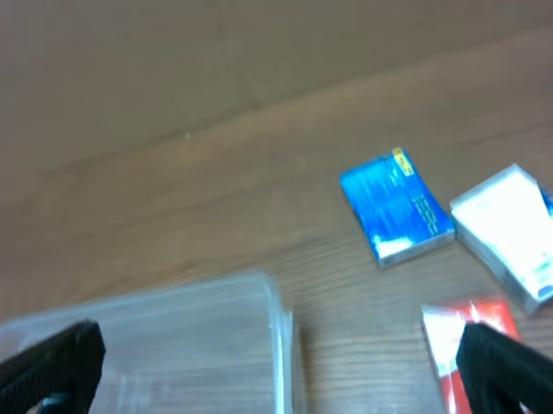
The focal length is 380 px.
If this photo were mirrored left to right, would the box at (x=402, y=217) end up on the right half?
No.
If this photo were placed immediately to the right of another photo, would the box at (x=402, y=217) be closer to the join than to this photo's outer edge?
No.
